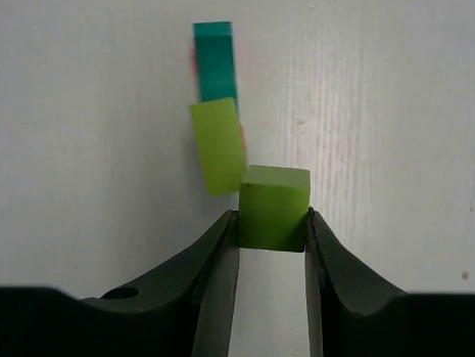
### Looking at the frame, which way is the lime green block at (275,193) from the long teal block at (214,40), up or down?
Down.

### Does sliding the lime green block at (275,193) across to the long teal block at (214,40) bring it closer to the camera or take it farther from the camera?
Farther.

### Is the lime green block at (275,193) wider than 4.2 cm in width?
No.

